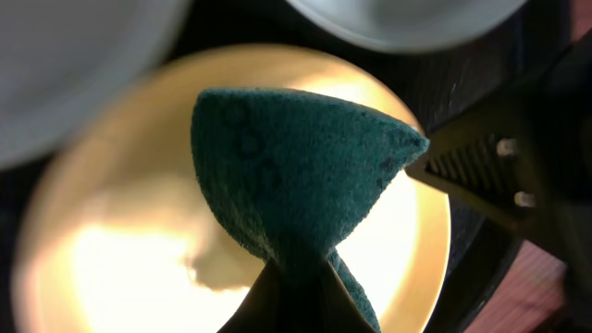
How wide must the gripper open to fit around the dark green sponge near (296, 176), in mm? Around 60 mm
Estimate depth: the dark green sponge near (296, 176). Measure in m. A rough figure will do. Around 0.08 m
